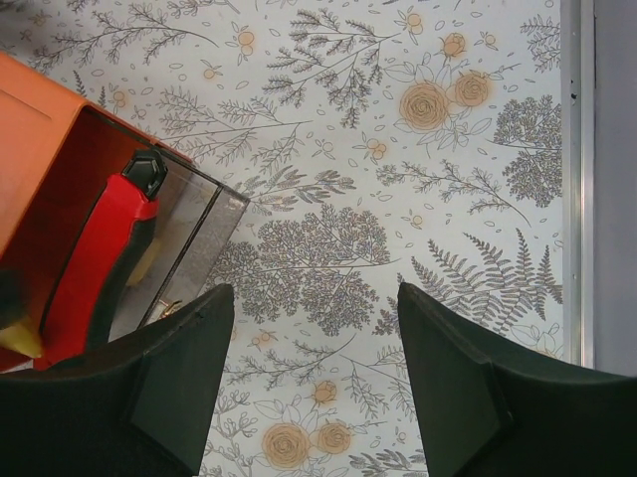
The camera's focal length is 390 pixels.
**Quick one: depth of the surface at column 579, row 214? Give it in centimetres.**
Depth: 32.3 cm.

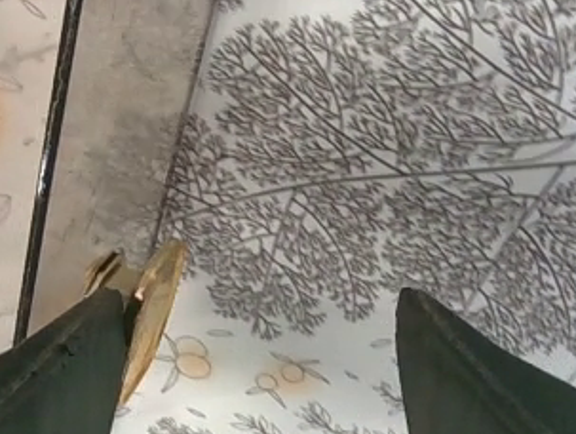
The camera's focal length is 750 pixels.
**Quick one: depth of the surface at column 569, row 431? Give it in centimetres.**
Depth: 7.9 cm.

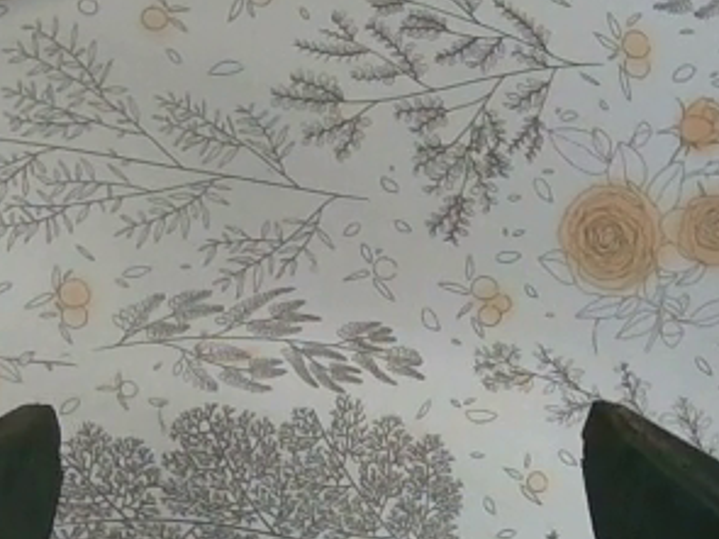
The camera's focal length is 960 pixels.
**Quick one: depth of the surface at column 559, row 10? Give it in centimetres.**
Depth: 35.3 cm.

